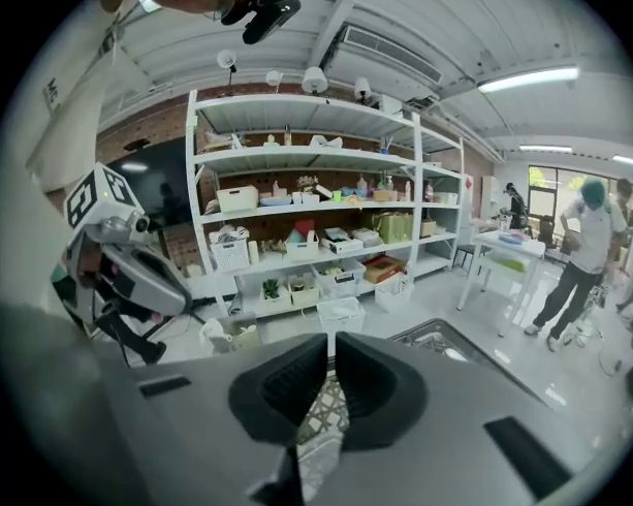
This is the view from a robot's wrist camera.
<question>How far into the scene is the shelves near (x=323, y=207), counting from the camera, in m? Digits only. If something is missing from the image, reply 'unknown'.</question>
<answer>1.20</answer>
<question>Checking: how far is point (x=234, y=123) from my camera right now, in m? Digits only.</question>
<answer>1.16</answer>
